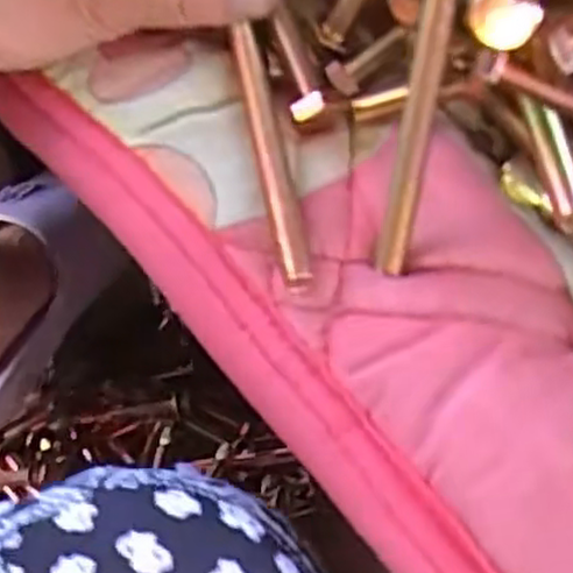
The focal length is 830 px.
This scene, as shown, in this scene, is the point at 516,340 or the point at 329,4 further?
the point at 329,4

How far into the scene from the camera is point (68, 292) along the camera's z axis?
655 mm

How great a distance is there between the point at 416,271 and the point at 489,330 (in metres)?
0.03

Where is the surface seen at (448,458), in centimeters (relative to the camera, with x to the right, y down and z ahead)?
(4.0, 4.2, 19.9)

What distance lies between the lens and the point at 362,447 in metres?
0.21

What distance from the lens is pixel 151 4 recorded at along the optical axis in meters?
0.27

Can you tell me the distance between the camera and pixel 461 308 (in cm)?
22.5

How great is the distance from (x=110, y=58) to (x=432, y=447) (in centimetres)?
16.0

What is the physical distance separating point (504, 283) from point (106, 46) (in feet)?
0.48

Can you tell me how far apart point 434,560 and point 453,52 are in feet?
0.46

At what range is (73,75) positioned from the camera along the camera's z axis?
0.883ft

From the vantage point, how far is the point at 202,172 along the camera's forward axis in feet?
0.80

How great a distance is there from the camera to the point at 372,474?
0.20 m

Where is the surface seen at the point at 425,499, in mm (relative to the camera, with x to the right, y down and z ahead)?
(33, 51, 195)

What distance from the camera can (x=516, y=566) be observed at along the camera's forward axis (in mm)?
187

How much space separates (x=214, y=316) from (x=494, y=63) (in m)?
0.10

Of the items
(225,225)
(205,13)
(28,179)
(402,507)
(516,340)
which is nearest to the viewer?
(402,507)

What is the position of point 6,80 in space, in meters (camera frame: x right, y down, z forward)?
(-0.092, -0.068, 0.282)

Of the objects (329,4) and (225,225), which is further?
(329,4)

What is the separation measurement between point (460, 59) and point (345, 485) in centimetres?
12.7

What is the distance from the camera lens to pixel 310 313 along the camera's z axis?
0.23m

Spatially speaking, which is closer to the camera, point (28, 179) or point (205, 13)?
point (205, 13)

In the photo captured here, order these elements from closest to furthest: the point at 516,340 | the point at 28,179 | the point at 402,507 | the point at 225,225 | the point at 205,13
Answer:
1. the point at 402,507
2. the point at 516,340
3. the point at 225,225
4. the point at 205,13
5. the point at 28,179
